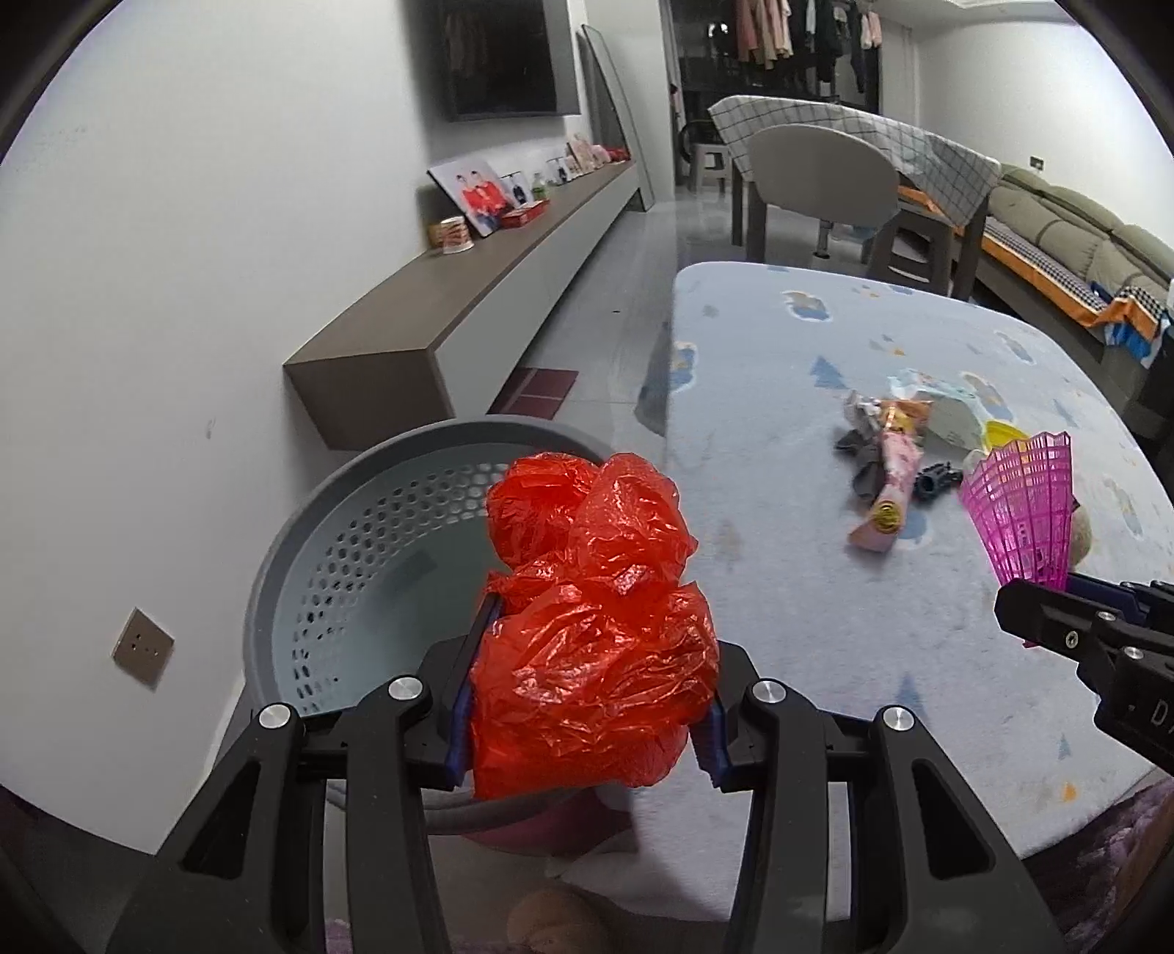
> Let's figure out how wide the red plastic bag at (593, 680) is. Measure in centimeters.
4.4 centimeters
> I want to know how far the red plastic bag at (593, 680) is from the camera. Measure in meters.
0.076 meters
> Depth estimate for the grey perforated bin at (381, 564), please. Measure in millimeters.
340 millimeters
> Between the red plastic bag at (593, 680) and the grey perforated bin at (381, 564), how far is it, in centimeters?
31.6 centimeters
